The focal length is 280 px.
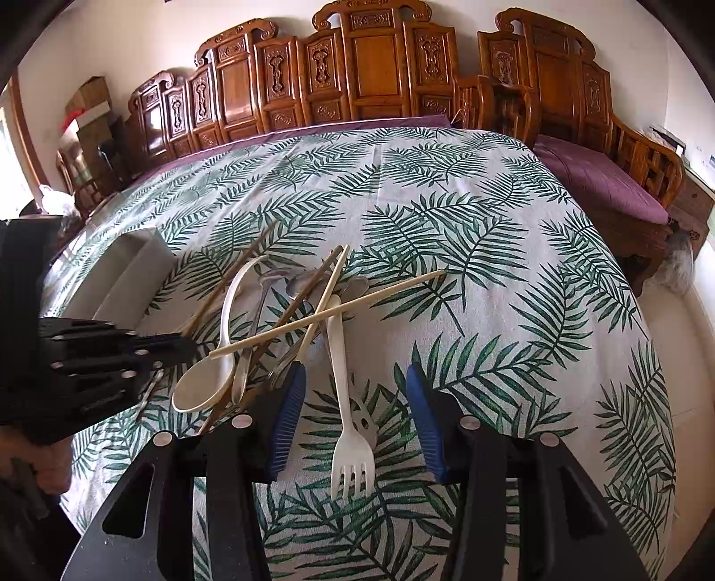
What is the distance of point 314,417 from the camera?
6.46 inches

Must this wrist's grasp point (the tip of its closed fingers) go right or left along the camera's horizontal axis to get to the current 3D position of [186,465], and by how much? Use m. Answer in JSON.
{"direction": "left", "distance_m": 0.051}

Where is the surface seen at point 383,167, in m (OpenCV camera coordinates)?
(0.041, -0.203, 0.381)

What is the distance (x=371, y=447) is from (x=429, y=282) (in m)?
0.139

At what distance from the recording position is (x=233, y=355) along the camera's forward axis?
181 mm

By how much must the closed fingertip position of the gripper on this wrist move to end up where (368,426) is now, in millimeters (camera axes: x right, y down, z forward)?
(6, 39, 27)

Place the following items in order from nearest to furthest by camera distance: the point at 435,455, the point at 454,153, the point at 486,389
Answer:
the point at 435,455, the point at 486,389, the point at 454,153

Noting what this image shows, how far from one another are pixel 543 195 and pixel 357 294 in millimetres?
309

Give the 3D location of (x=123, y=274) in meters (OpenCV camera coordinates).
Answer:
(-0.247, -0.029, 0.213)

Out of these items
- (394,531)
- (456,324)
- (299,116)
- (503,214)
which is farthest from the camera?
(299,116)

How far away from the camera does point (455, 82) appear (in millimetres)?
801

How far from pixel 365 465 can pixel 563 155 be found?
3.269 ft

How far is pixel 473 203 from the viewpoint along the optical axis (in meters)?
0.295

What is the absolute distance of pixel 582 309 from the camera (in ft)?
0.604

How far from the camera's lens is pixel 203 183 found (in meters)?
0.476

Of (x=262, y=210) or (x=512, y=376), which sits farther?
(x=262, y=210)

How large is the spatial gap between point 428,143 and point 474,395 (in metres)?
0.463

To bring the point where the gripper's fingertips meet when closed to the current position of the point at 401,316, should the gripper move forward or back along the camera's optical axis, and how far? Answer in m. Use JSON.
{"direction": "forward", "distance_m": 0.077}

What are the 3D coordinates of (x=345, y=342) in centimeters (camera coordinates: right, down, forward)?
(-0.8, 2.9, 19.8)

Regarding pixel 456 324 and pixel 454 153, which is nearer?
pixel 456 324

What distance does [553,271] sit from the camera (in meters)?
0.214

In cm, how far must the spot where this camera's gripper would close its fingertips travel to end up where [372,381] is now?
5.0

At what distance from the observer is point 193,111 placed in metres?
1.078

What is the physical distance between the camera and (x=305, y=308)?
0.223m

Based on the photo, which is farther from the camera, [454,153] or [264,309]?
[454,153]

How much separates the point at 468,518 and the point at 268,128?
4.842 ft

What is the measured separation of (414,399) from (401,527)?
0.085 m
